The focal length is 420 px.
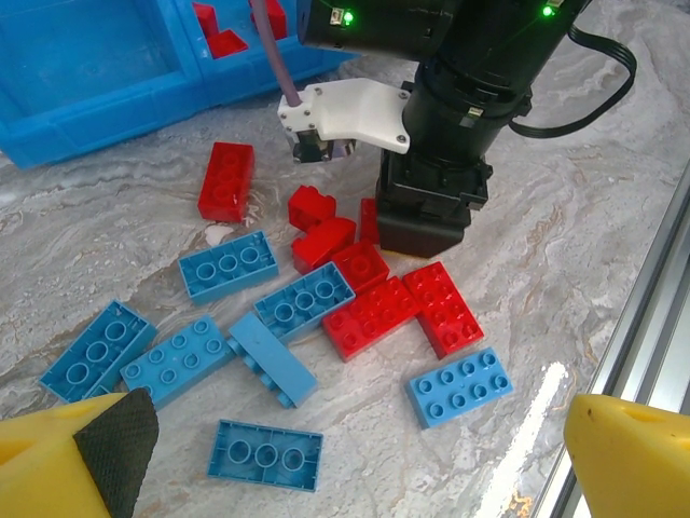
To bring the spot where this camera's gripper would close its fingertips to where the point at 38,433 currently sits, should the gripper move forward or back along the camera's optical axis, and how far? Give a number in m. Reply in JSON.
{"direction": "back", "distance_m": 0.022}

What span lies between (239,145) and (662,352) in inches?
14.51

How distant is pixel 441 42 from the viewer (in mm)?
184

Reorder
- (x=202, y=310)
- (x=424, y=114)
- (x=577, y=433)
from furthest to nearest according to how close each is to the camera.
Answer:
(x=202, y=310)
(x=424, y=114)
(x=577, y=433)

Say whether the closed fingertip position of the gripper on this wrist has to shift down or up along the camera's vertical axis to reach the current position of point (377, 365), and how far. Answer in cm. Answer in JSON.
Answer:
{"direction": "down", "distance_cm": 3.9}

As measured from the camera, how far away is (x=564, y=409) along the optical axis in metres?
0.293

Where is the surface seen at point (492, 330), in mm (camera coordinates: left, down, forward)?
(-106, 53, 315)

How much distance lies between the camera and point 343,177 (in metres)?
0.367

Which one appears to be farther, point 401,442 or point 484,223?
point 484,223

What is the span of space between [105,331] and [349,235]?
6.91 inches

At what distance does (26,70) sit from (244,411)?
0.379 m

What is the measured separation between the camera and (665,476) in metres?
0.063

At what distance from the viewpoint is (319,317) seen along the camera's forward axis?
0.287m

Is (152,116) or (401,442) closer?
(401,442)

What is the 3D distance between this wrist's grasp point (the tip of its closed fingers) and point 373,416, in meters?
0.202

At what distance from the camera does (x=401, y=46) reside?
0.182 meters

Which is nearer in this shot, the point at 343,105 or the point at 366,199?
the point at 343,105

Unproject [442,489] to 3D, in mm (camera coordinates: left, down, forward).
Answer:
(-58, 145, 265)

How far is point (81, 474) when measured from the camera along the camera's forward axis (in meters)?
0.071

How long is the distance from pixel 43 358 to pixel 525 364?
33.5 centimetres

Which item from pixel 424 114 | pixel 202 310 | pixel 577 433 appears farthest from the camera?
pixel 202 310

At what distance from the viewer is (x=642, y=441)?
6.9cm

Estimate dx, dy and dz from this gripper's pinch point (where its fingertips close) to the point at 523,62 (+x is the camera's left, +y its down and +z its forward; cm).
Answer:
(-7.9, -12.7, 10.2)

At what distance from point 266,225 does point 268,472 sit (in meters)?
0.180

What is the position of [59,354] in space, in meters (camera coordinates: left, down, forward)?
(0.197, 0.064, 0.284)

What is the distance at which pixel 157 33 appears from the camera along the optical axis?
38.3cm
